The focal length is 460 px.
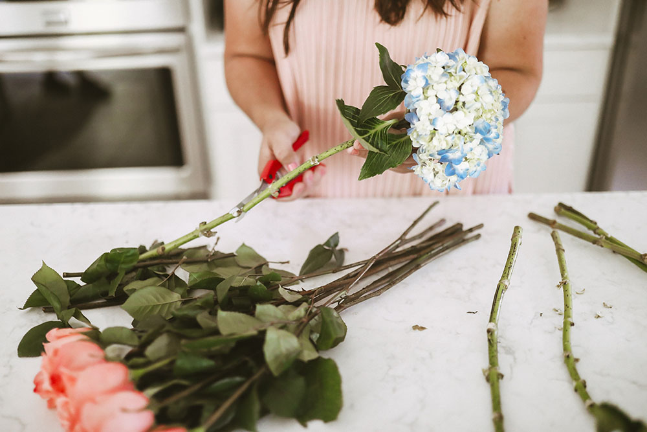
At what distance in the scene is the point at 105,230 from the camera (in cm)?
77

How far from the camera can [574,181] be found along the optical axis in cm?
199

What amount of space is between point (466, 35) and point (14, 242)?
89 cm

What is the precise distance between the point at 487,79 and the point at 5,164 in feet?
6.98

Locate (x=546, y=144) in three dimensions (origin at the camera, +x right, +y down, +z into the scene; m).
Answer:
(0.92, -0.29, 1.90)

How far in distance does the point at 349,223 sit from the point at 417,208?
13 cm

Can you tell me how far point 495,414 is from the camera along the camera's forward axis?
1.40ft

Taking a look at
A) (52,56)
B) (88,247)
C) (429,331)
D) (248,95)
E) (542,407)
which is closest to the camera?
(542,407)

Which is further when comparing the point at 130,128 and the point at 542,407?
the point at 130,128

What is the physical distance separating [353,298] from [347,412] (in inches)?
5.9

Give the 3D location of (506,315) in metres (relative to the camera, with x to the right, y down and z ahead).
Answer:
(0.22, 0.12, 0.56)

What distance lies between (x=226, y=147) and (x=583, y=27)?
4.82 ft

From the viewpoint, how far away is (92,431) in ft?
1.11

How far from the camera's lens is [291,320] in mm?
458

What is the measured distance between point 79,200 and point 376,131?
192 cm

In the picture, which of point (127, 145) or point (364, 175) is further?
point (127, 145)

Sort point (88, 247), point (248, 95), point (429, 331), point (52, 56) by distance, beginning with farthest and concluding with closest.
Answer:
point (52, 56) → point (248, 95) → point (88, 247) → point (429, 331)

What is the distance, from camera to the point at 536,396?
1.50 feet

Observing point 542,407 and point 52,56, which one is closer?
point 542,407

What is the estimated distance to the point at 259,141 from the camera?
1894 mm

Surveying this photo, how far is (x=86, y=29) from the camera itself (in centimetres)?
175

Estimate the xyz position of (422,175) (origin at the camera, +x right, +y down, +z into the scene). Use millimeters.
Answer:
(116, -47, 539)

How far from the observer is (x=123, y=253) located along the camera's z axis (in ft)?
1.87
